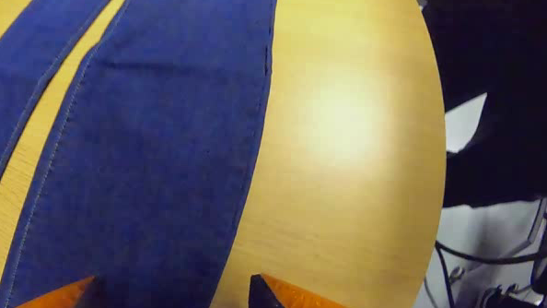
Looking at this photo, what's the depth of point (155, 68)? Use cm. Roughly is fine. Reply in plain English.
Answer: The estimated depth of point (155, 68) from the camera is 25 cm.
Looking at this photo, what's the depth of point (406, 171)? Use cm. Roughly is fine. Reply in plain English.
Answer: The estimated depth of point (406, 171) from the camera is 22 cm.
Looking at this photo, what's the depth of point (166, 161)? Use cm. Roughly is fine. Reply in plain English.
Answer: The estimated depth of point (166, 161) from the camera is 21 cm.
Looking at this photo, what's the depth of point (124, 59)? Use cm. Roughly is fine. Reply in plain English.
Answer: The estimated depth of point (124, 59) from the camera is 25 cm.
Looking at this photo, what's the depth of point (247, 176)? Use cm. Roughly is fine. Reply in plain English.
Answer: The estimated depth of point (247, 176) from the camera is 21 cm.
